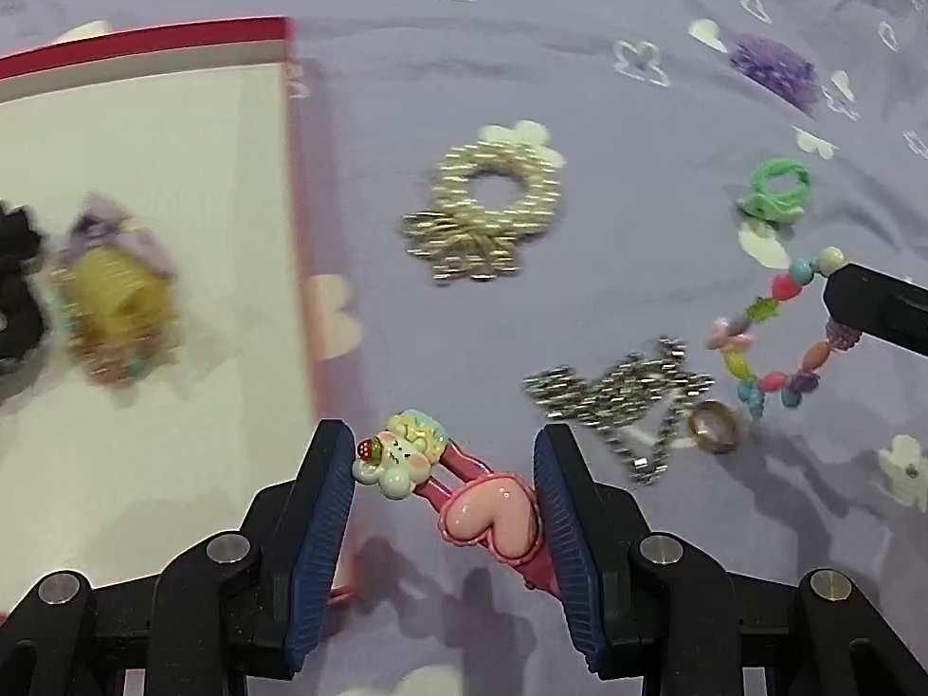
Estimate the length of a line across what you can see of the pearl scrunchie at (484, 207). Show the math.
Physical size ≈ 5.5 cm
Edges: (435, 167), (532, 237)
Size in pixels = √((532 - 435)² + (237 - 167)²) = 120 px
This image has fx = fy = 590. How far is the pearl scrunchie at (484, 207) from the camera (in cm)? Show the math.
Distance from the camera = focal length · physical size / size in pixels = 590 · 5.5 / 120 = 27.0 cm
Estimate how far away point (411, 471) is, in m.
0.117
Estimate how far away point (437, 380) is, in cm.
20.9
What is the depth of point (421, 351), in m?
0.216
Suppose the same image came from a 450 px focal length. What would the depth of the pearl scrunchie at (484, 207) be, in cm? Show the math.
Distance from the camera = focal length · physical size / size in pixels = 450 · 5.5 / 120 = 20.6 cm
